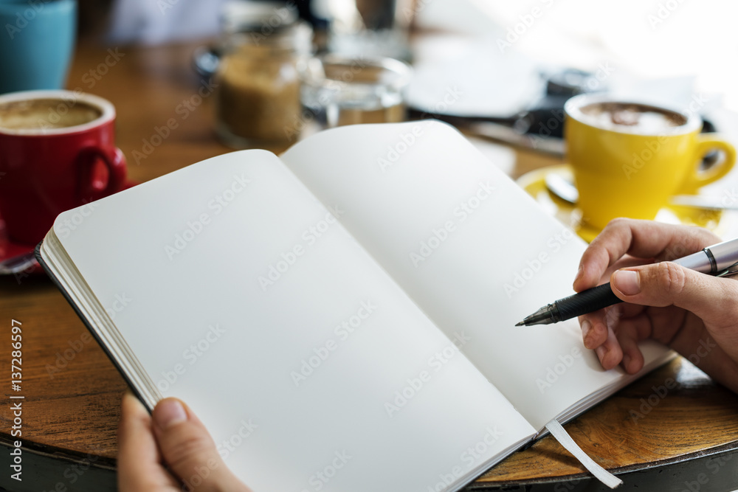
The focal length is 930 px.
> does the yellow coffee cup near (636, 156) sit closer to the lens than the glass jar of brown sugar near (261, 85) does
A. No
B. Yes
B
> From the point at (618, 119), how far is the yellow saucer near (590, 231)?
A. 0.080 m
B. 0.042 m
A
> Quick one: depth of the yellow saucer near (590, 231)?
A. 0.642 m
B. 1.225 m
A
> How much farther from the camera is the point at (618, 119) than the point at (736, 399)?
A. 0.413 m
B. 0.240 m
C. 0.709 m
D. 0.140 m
D
